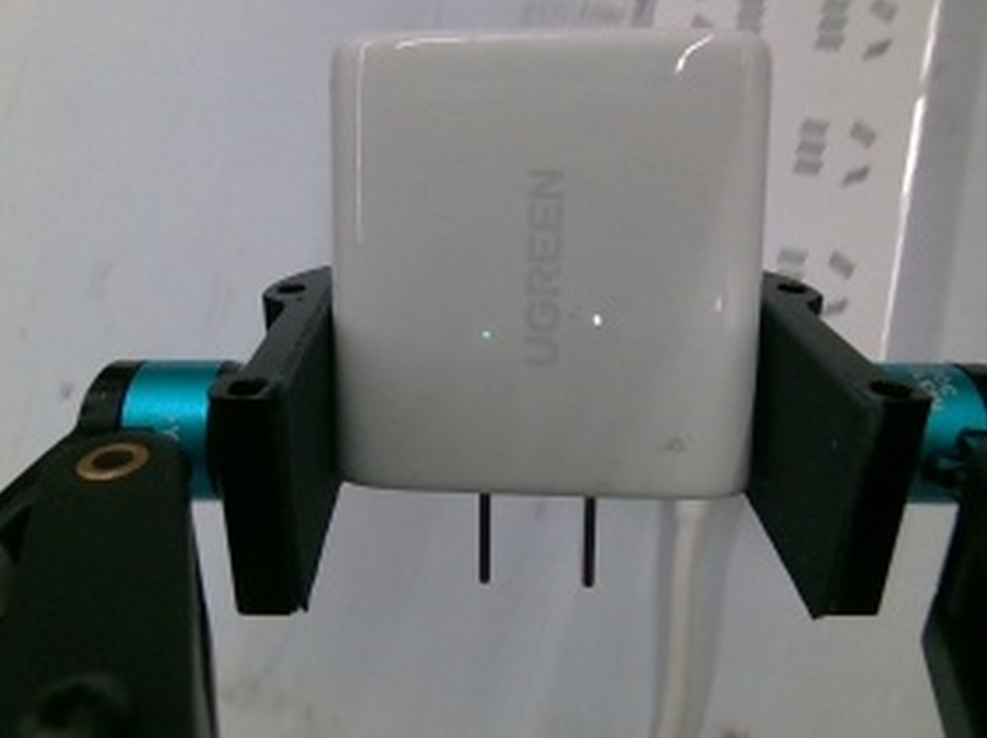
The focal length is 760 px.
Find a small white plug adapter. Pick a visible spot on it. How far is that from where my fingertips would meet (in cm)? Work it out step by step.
Where the fingertips would meet: pixel (530, 368), depth: about 11.4 cm
Small white plug adapter: pixel (551, 152), depth: about 8.4 cm
Forward = object depth - fingertip depth = 8.4 - 11.4 = -3.0 cm
Right of the fingertips: about 0.0 cm
Down from the fingertips: about -2.6 cm
Straight-line distance = sqrt(forward^2 + right^2 + down^2) = sqrt((-3.0)^2 + 0.0^2 + (-2.6)^2) = 4.0 cm
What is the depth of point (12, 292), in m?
0.306
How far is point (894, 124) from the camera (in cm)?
23.2
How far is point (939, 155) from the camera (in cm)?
25.5
